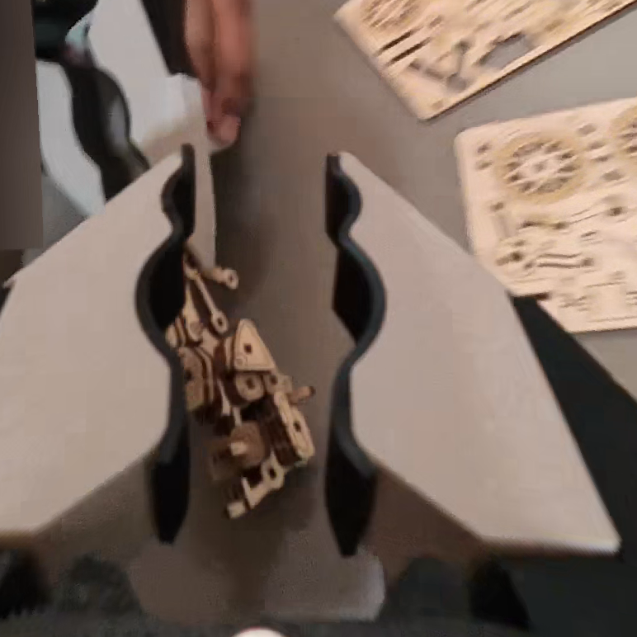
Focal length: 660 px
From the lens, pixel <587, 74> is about 26 centimeters away.
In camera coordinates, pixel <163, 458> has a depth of 7 centimeters.
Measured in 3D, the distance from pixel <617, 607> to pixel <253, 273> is 22 centimeters.
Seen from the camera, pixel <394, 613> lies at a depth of 6 centimeters.
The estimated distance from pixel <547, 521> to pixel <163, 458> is 4 centimeters.
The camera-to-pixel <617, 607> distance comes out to 7 centimeters.
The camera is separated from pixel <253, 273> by 27 centimeters.
